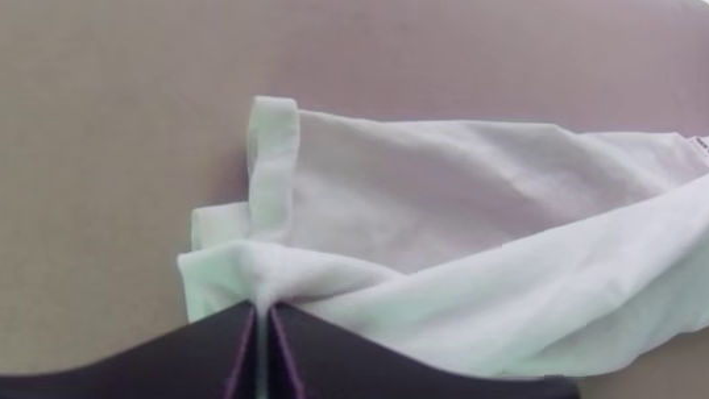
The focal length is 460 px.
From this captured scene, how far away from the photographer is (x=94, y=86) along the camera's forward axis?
0.200 meters

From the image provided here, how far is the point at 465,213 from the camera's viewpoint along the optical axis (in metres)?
0.231

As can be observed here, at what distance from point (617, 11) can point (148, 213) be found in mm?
473

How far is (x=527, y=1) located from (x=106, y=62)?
316mm

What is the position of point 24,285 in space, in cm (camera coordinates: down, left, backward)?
(4.1, 15.0, -16.7)

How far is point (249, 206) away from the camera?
19.9 centimetres

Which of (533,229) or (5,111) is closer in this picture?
(5,111)

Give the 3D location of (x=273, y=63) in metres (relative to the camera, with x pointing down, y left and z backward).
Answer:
(-0.074, 0.042, -0.237)

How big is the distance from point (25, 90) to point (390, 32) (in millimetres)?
216

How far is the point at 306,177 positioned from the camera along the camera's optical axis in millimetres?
205

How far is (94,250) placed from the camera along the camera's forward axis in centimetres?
18.3

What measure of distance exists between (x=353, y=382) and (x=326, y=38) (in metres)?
0.229

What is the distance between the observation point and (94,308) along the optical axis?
177mm

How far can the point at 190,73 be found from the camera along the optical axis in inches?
8.64

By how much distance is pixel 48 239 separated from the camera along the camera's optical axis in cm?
17.6

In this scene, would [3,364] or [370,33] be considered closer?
[3,364]

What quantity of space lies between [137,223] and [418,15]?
216 mm

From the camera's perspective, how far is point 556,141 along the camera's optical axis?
25.7 cm

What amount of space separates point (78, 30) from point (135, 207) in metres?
0.109

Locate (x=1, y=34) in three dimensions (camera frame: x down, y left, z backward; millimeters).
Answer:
(-95, 193, -186)
